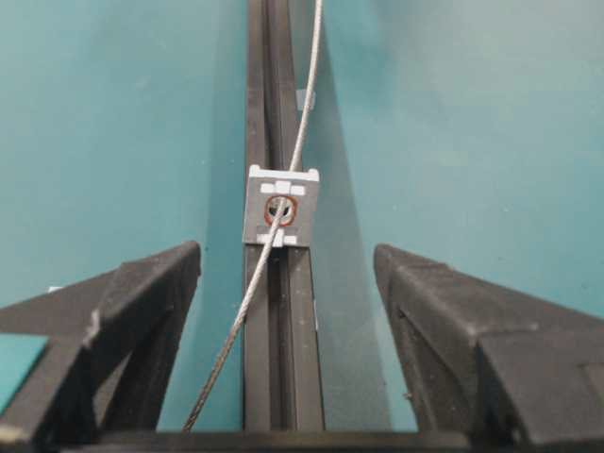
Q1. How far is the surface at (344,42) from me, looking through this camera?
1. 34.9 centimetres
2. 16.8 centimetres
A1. 1

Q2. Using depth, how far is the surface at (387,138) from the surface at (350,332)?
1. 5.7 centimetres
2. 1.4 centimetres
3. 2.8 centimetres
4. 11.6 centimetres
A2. 4

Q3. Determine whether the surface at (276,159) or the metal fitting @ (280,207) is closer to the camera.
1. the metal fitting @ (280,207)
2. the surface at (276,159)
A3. 1

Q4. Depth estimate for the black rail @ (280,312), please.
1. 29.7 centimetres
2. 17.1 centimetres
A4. 2

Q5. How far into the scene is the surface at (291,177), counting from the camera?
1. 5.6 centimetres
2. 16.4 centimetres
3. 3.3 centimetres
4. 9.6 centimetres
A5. 2

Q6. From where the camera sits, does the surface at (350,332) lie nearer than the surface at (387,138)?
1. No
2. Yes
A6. 2

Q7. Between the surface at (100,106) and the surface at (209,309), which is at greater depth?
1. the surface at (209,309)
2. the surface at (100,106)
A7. 2

